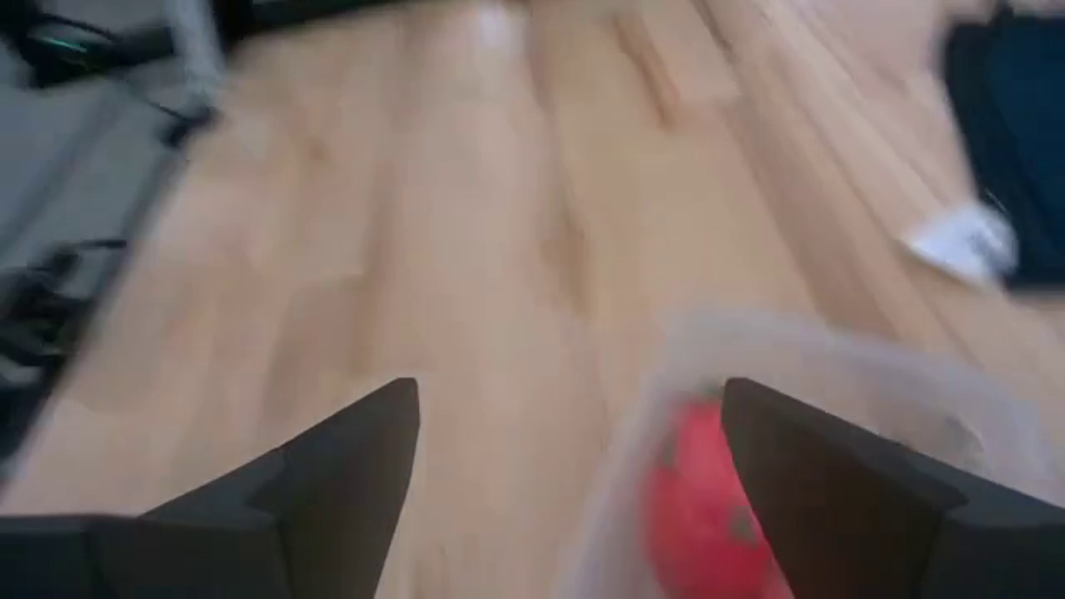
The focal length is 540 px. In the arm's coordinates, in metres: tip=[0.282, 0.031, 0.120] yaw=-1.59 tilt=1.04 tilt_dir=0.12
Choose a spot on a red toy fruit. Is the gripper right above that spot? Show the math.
Red toy fruit: pixel (708, 548)
Going straight down, the gripper lands at: (633, 556)
Gap right in the picture ≈ 0.026 m
Gap up in the picture ≈ -0.008 m
Picture right, in the arm's axes = (cos(yaw), sin(yaw)) = (cos(-1.59), sin(-1.59)) = (-0.019, -1.000)
Picture up, in the arm's axes = (-sin(yaw), cos(yaw)) = (1.000, -0.019)
Move = gap right * picture right + gap up * picture up = 0.026 * (-0.019, -1.000) + (-0.008) * (1.000, -0.019) = (-0.008, -0.026) m
Goal = tip + move = (0.282, 0.031) + (-0.008, -0.026) = (0.274, 0.005) m
Length of the move = sqrt((-0.008)^2 + (-0.026)^2) = 0.027 m
Lined up (within 0.02 m)? 0.027 >= 0.02, so no
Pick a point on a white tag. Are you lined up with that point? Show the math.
White tag: pixel (967, 242)
Going straight down, the gripper lands at: (633, 556)
Gap right in the picture ≈ 0.181 m
Gap up in the picture ≈ 0.138 m
Picture right, in the arm's axes = (cos(yaw), sin(yaw)) = (cos(-1.59), sin(-1.59)) = (-0.019, -1.000)
Picture up, in the arm's axes = (-sin(yaw), cos(yaw)) = (1.000, -0.019)
Move = gap right * picture right + gap up * picture up = 0.181 * (-0.019, -1.000) + 0.138 * (1.000, -0.019) = (0.135, -0.184) m
Goal = tip + move = (0.282, 0.031) + (0.135, -0.184) = (0.417, -0.153) m
Length of the move = sqrt(0.135^2 + (-0.184)^2) = 0.228 m
Lined up (within 0.02 m)? 0.228 >= 0.02, so no
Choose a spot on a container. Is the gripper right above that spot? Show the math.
Container: pixel (911, 396)
Going straight down, the gripper lands at: (633, 556)
Gap right in the picture ≈ 0.125 m
Gap up in the picture ≈ 0.058 m
Picture right, in the arm's axes = (cos(yaw), sin(yaw)) = (cos(-1.59), sin(-1.59)) = (-0.019, -1.000)
Picture up, in the arm's axes = (-sin(yaw), cos(yaw)) = (1.000, -0.019)
Move = gap right * picture right + gap up * picture up = 0.125 * (-0.019, -1.000) + 0.058 * (1.000, -0.019) = (0.056, -0.126) m
Goal = tip + move = (0.282, 0.031) + (0.056, -0.126) = (0.338, -0.095) m
Length of the move = sqrt(0.056^2 + (-0.126)^2) = 0.138 m
Lined up (within 0.02 m)? 0.138 >= 0.02, so no
